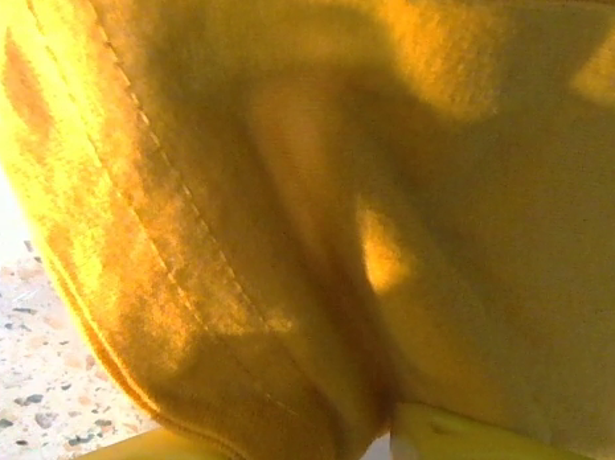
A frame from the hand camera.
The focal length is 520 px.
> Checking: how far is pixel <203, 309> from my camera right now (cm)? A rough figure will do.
It's roughly 7 cm from the lens.
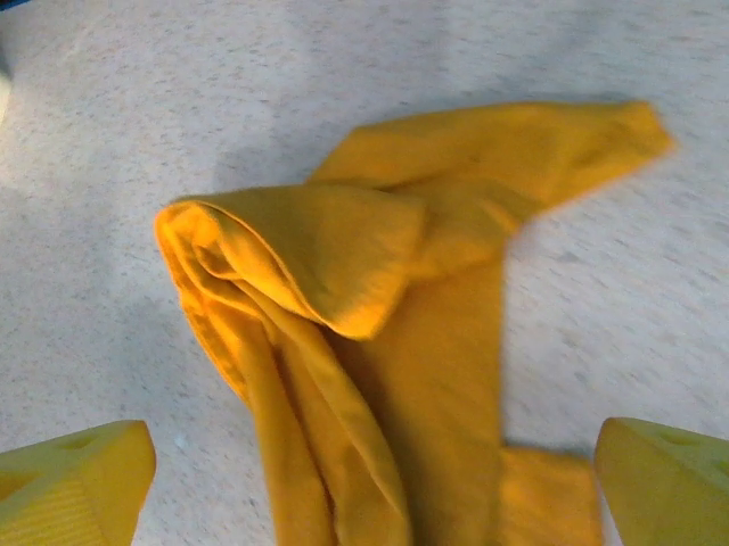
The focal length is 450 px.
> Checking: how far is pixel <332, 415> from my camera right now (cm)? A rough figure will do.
It's roughly 26 cm from the lens.
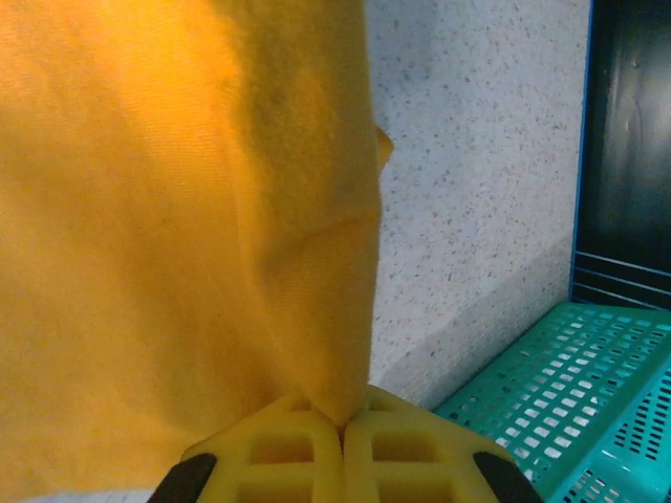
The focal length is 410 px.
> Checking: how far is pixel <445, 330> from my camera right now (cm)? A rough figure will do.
It's roughly 29 cm from the lens.
